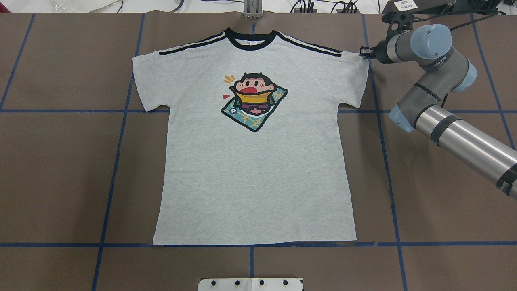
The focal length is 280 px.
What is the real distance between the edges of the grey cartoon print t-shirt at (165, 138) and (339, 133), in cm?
53.0
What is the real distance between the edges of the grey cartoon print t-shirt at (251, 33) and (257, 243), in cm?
69.9
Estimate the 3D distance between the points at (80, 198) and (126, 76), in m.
0.407
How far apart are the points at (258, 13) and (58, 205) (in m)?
0.882
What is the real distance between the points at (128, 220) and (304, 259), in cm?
48.6
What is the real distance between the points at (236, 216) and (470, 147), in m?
0.572
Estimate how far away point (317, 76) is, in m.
0.938
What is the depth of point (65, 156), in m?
0.831
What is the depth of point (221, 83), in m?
0.930
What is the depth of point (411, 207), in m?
0.794
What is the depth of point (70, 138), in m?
0.856
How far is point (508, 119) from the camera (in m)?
0.897
